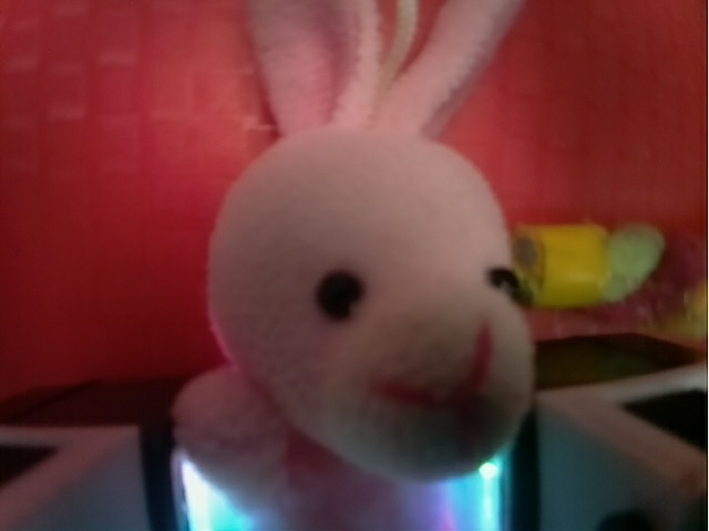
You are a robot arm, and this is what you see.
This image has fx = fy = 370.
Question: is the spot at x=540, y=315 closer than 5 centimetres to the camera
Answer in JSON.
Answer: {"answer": false}

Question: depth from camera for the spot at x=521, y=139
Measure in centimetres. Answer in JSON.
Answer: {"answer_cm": 6.1}

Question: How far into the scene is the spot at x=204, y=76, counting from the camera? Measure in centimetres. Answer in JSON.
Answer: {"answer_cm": 5.5}

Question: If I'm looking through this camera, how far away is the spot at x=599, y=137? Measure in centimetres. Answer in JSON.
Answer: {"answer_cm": 6.3}

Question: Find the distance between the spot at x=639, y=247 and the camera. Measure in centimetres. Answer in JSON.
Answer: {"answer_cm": 5.2}

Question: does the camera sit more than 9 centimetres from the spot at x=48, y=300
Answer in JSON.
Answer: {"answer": false}

